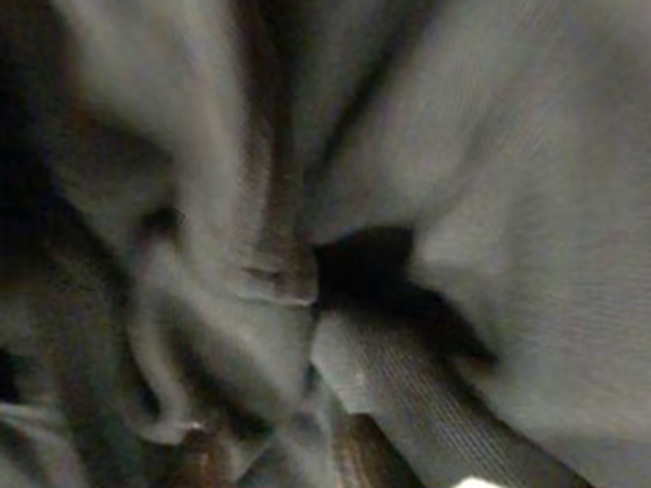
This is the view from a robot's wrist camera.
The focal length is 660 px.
depth to pixel (631, 66):
107 mm
depth to pixel (322, 448):
155 mm
depth to pixel (564, 283):
117 mm
depth to pixel (228, 200):
124 mm
depth to pixel (234, 430):
148 mm
depth to pixel (369, 200):
132 mm
depth reading for pixel (129, 474):
162 mm
line length pixel (228, 200) to pixel (322, 448):
65 mm
